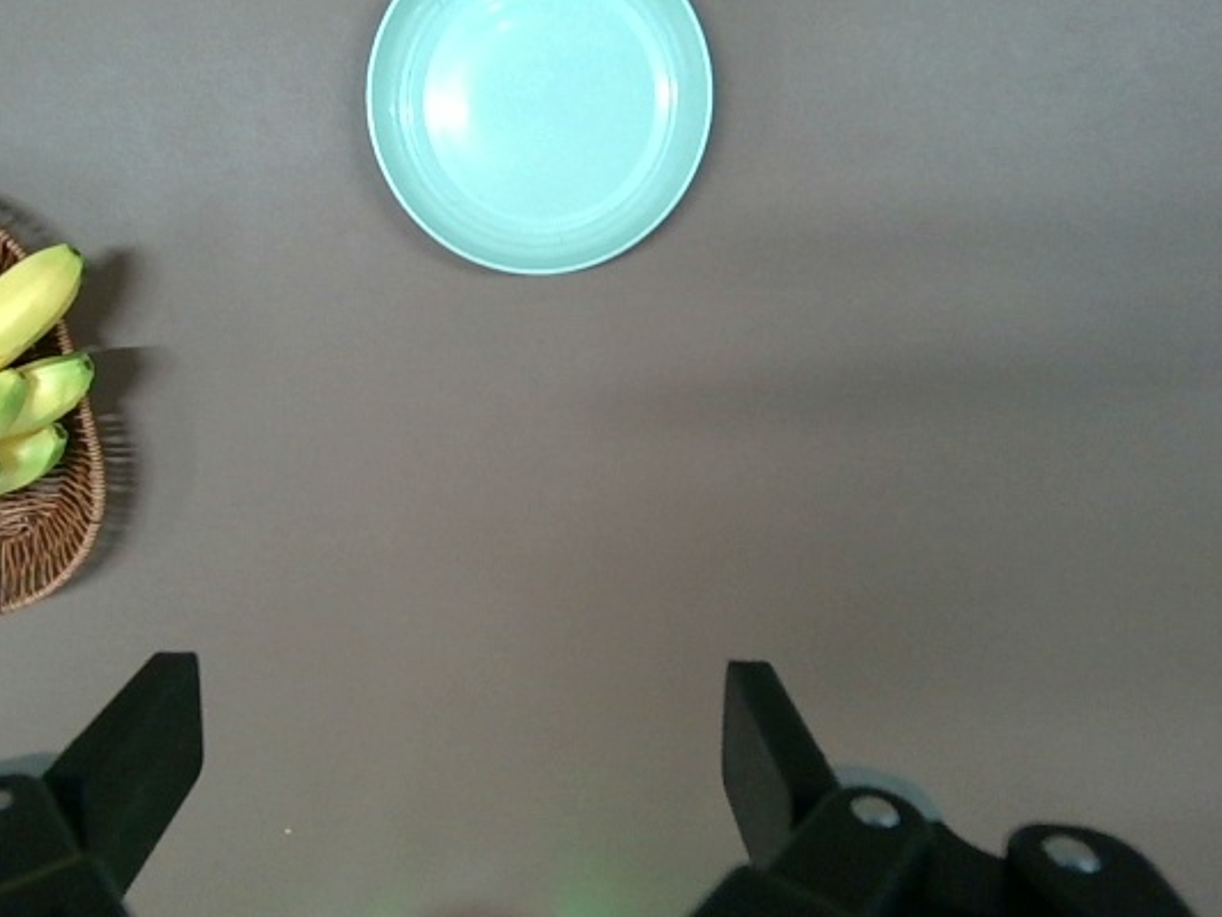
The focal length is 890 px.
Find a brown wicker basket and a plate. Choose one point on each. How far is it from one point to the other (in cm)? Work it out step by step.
Brown wicker basket: at (10, 550), depth ~ 58.7 cm
Plate: at (540, 60), depth ~ 52.3 cm
Difference in the image plane ~ 46.2 cm
Depth difference = 58.7 - 52.3 = 6.4 cm
Total distance = sqrt(difference in the image plane**2 + depth difference**2) = sqrt(46.2**2 + 6.4**2) = 46.6 cm
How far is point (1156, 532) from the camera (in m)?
0.596
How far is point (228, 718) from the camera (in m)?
0.631
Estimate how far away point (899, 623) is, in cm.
61.1
